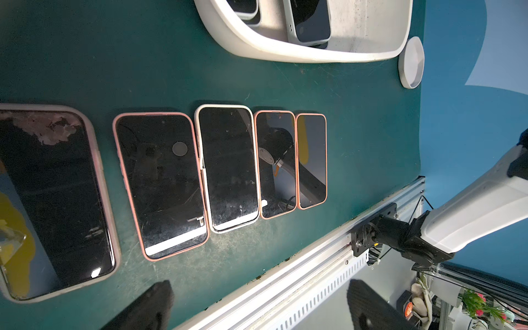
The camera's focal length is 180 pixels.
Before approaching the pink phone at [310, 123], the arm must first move 8 cm right and 2 cm up.
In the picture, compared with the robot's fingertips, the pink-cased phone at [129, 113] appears higher.
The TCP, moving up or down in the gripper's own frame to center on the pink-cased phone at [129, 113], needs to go 6 cm up.
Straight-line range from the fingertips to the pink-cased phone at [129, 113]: 19 cm.
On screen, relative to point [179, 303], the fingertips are higher.
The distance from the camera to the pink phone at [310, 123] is 31 cm.
